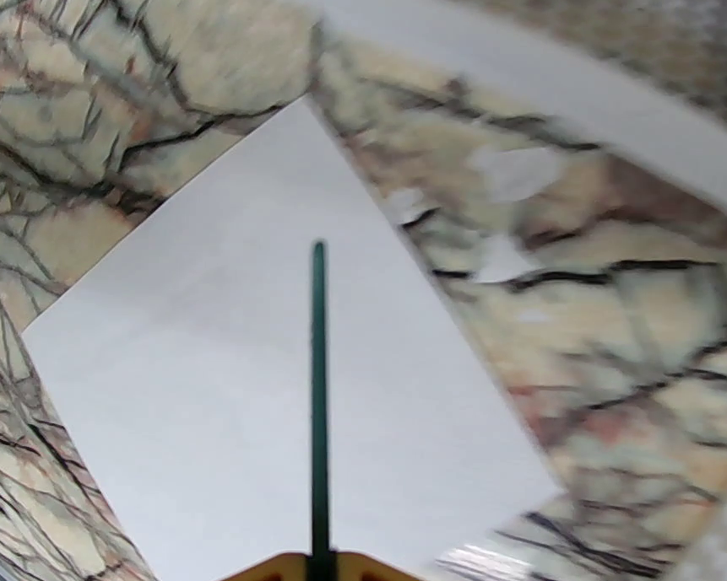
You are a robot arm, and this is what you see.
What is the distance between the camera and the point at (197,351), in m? ~0.245 m
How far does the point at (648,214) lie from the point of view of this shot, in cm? ~20.3 cm
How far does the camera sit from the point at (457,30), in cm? ~11.7 cm
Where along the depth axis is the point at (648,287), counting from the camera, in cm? ~20.4 cm
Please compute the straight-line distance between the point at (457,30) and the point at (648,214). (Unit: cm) ~13.0 cm
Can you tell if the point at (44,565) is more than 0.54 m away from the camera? nope
